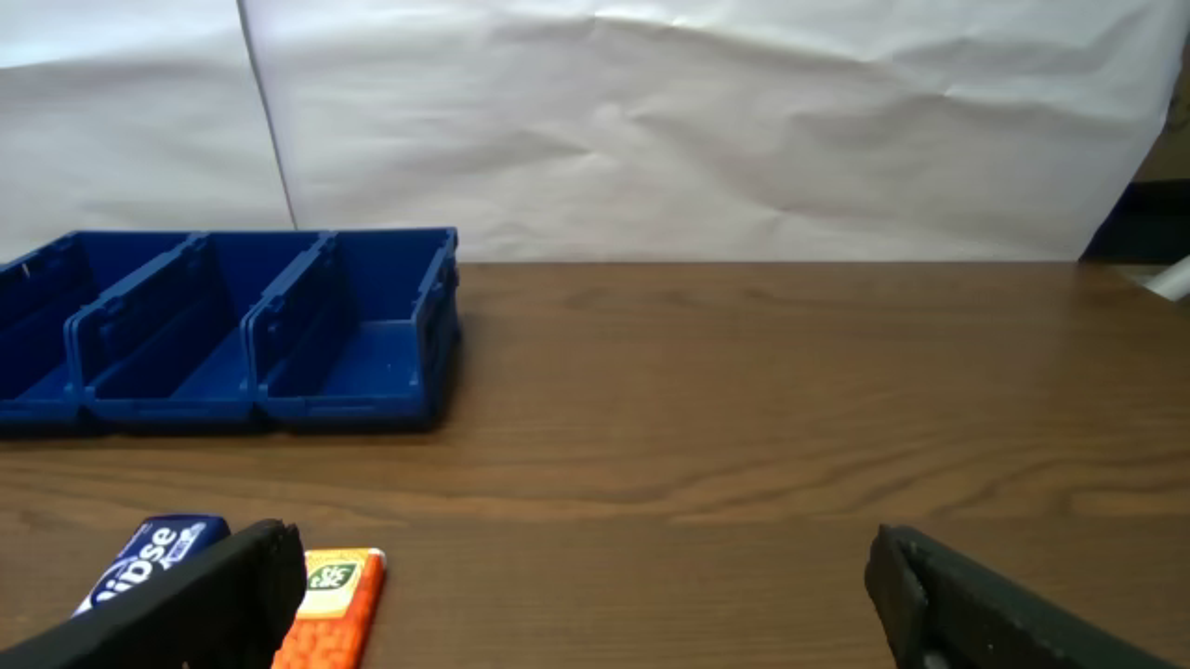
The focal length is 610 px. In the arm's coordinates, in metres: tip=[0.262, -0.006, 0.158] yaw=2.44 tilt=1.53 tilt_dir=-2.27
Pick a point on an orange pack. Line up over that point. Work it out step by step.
Orange pack: at (344, 569)
Where the gripper would land: below the image
Error right in the image ≈ -0.116 m
Error up in the image ≈ 0.110 m
Image right, in the arm's axes = (cos(yaw), sin(yaw)) = (cos(2.44), sin(2.44)) = (-0.764, 0.645)
Image up, in the arm's axes = (-sin(yaw), cos(yaw)) = (-0.645, -0.764)
Move = error right × image right + error up × image up = -0.116 × (-0.764, 0.645) + 0.110 × (-0.645, -0.764) = (0.018, -0.159) m
Target = tip + move = (0.262, -0.006) + (0.018, -0.159) = (0.280, -0.165) m
Length of the move = √(0.018² + (-0.159)²) = 0.160 m
Lined up already (within 0.02 m)? 0.160 ≥ 0.02, so no
